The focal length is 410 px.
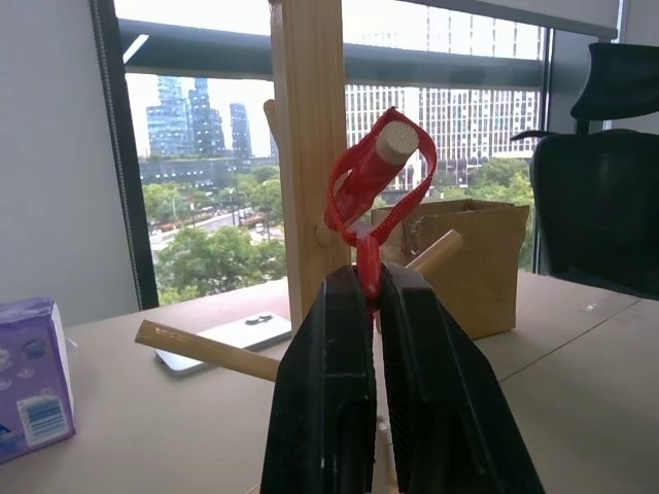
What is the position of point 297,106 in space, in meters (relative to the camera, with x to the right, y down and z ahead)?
(-0.011, -0.050, 0.141)

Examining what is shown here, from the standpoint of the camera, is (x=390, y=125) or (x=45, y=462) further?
(x=45, y=462)

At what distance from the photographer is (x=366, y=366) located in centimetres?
6.2

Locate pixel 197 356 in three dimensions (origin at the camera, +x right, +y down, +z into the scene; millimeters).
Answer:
(-48, 39, 147)

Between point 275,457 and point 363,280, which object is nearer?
point 275,457

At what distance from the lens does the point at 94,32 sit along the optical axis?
74.0 cm

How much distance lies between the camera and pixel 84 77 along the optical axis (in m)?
0.735

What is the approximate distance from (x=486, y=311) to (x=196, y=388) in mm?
304

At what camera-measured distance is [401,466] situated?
0.069 m

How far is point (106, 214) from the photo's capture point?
0.782 metres

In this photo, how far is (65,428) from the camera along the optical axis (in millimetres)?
294

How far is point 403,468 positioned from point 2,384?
0.312m

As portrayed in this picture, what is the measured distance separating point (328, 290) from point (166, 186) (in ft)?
3.094

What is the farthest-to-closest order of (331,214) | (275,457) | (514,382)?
1. (514,382)
2. (331,214)
3. (275,457)

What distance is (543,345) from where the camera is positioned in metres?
0.415

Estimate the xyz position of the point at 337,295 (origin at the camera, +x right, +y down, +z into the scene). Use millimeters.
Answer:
(1, 9, 79)

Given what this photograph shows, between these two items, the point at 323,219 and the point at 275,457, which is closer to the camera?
the point at 275,457

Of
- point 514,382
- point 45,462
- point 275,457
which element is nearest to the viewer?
point 275,457

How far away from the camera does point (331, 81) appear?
14.2 centimetres

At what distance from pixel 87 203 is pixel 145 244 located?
0.459 feet

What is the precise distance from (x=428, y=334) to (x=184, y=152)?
97.5cm

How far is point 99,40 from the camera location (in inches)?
29.29

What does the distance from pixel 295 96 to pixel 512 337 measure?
1.287 feet
